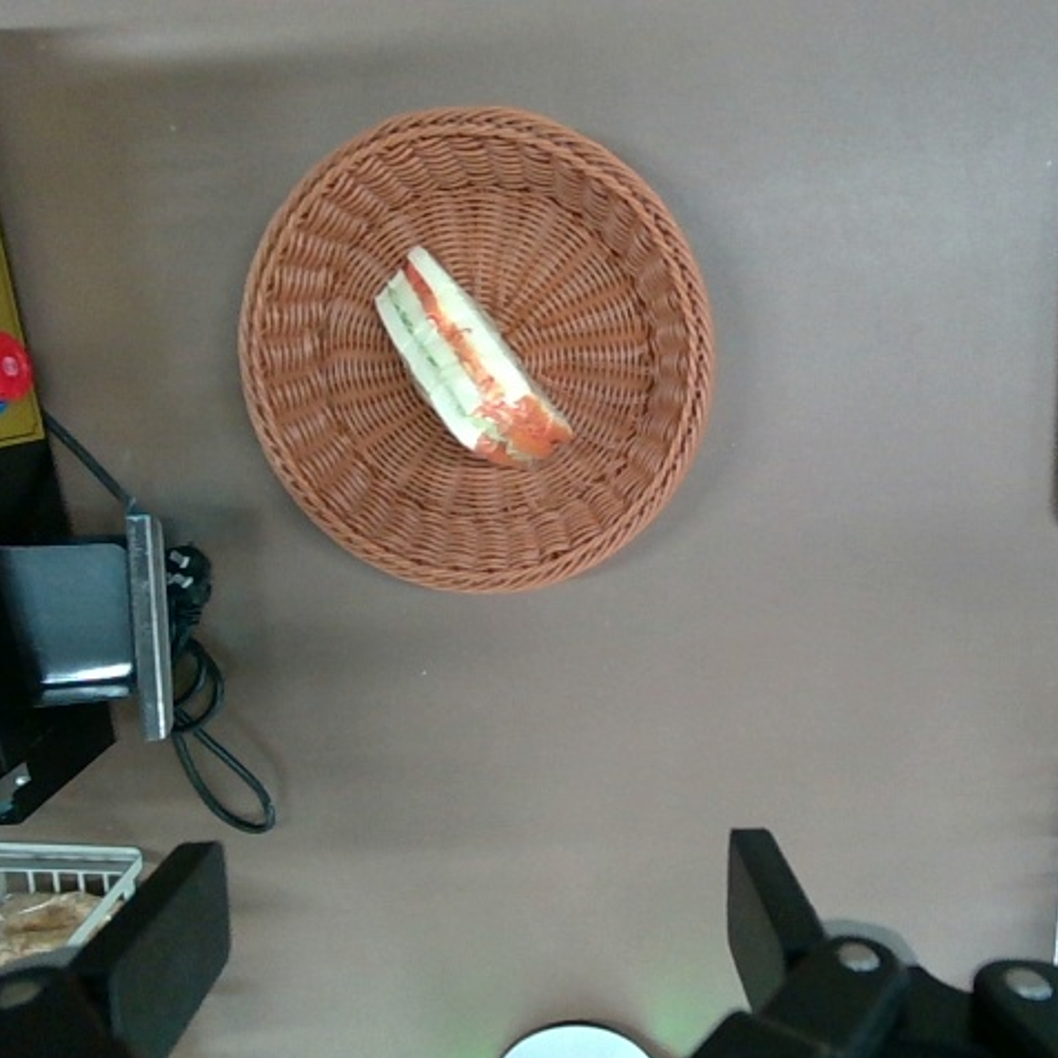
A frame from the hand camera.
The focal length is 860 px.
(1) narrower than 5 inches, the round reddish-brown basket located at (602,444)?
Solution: nope
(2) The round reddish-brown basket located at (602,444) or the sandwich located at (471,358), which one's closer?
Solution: the sandwich
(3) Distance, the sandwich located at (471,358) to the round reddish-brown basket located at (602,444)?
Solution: 4.8 inches
